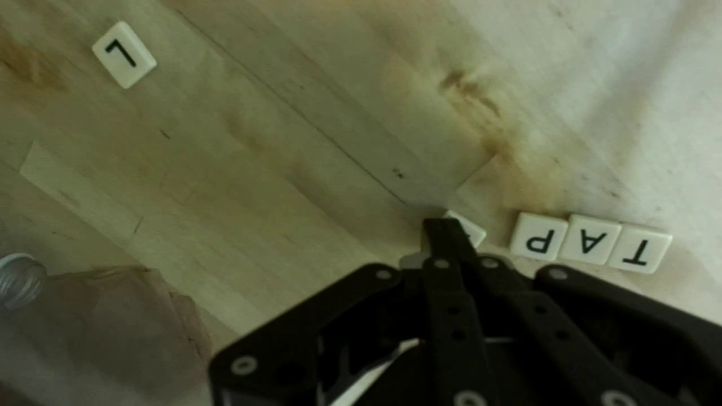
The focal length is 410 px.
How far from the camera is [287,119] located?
0.545 feet

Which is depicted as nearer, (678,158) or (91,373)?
(678,158)

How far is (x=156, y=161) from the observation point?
0.185 m

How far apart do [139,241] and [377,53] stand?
5.87 inches

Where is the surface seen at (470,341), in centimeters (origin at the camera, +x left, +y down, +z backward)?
(-2.2, 2.8, -8.6)

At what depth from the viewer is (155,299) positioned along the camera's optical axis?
8.67 inches

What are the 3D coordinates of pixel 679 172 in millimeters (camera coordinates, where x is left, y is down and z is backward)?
(-114, -12, -150)

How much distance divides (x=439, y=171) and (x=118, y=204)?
152 mm

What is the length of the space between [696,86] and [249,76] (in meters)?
0.157

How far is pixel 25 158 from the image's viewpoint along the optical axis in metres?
0.195

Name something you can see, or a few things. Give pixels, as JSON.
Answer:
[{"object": "pale tile", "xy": [472, 233]}]

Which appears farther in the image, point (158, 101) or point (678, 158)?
point (158, 101)

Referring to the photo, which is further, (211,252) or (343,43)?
(211,252)

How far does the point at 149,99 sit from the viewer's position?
17.2 cm

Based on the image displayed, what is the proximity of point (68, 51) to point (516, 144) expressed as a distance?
18.2 centimetres

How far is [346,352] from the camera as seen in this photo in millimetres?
107

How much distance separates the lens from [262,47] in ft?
0.508

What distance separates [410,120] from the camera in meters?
0.158
